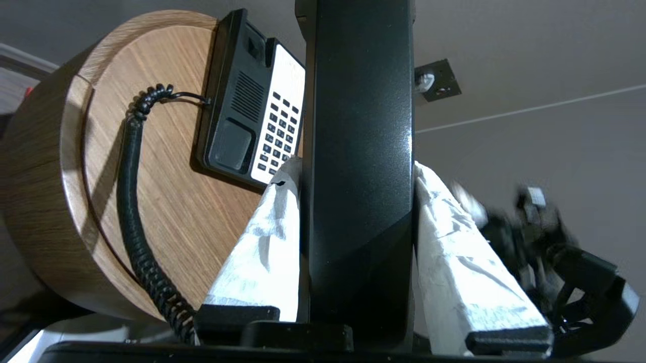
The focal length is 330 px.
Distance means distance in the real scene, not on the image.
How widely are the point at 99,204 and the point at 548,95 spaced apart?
0.981 m

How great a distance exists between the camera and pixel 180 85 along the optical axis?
376 mm

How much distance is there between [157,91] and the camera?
13.20 inches

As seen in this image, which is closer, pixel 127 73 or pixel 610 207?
pixel 127 73

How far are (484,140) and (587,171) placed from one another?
0.259 meters

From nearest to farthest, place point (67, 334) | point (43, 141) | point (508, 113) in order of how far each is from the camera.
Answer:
point (43, 141) → point (67, 334) → point (508, 113)

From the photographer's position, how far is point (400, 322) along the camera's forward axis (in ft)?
0.379

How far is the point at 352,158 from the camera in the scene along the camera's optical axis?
0.117 meters

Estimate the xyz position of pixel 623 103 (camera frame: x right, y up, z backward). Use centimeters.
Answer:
(72.0, 20.0, -79.5)

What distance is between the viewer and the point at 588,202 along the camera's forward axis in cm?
77.0

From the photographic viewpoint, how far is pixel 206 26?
0.418 meters

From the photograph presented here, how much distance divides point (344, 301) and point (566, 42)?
30.15 inches

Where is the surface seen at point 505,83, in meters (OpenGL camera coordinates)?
(0.429, 0.248, -0.788)

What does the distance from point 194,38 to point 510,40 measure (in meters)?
0.575

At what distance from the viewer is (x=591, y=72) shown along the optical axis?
743mm

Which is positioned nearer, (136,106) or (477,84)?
(136,106)

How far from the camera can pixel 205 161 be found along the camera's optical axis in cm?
36.1

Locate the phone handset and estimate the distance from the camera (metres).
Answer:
(361, 152), 0.117 metres
